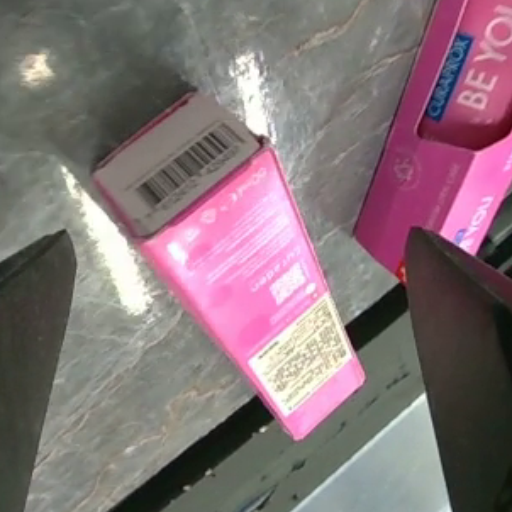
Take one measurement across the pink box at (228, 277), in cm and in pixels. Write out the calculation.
Actual size ~ 3.8 cm
Edge pixels: (189, 309), (301, 221)
Size in pixels = sqrt((301 - 189)**2 + (309 - 221)**2) = 142 px
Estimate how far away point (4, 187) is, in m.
0.156
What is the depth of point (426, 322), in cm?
13.0
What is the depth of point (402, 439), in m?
0.476
